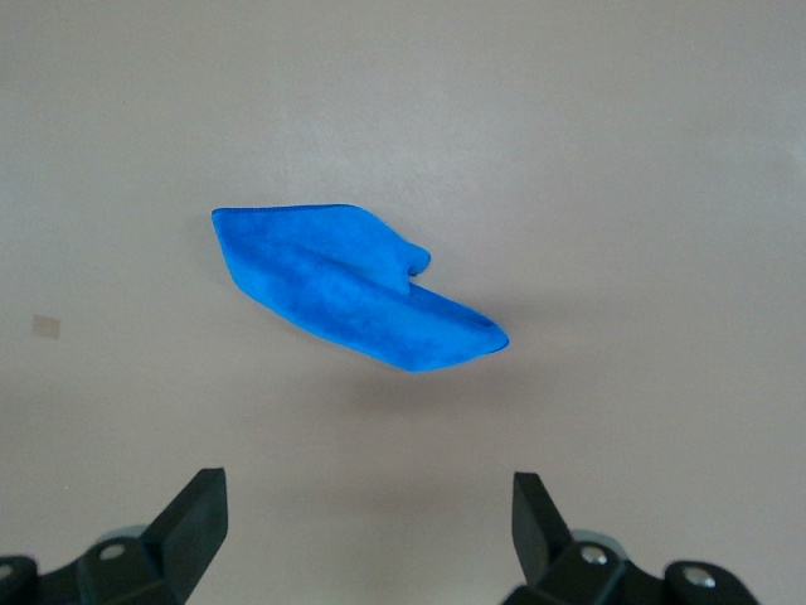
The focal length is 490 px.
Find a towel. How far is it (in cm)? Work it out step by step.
Position in the image: (329, 267)
Endpoints: (234, 208), (475, 356)
Apparent span = sqrt((475 - 234)^2 + (356 - 208)^2) = 283 px
Physical span: about 30.5 cm
Depth = focal length * physical span / apparent span = 490 * 30.5 / 283 = 52.8 cm
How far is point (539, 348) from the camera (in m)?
0.552
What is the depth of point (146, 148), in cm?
51.6
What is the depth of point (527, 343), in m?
0.551
